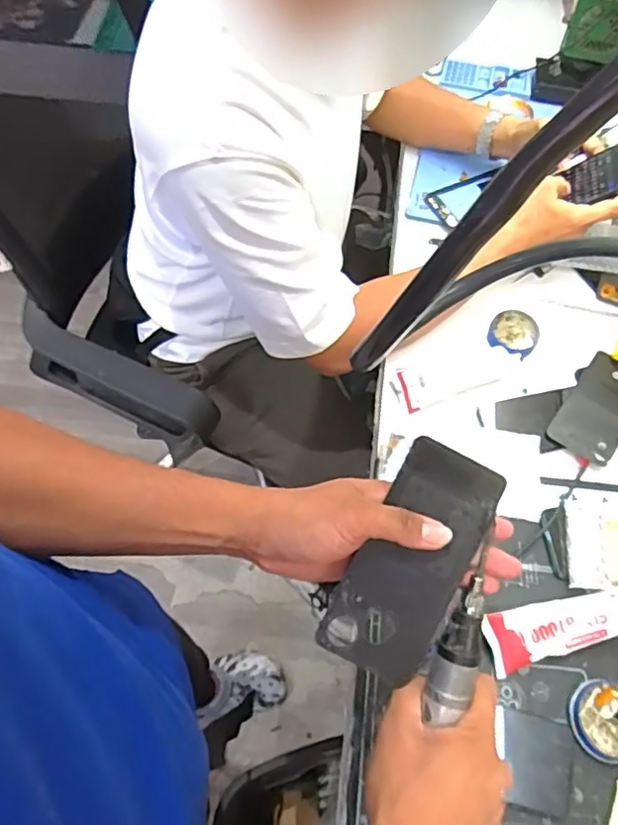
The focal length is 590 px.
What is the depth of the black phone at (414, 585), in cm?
40.3
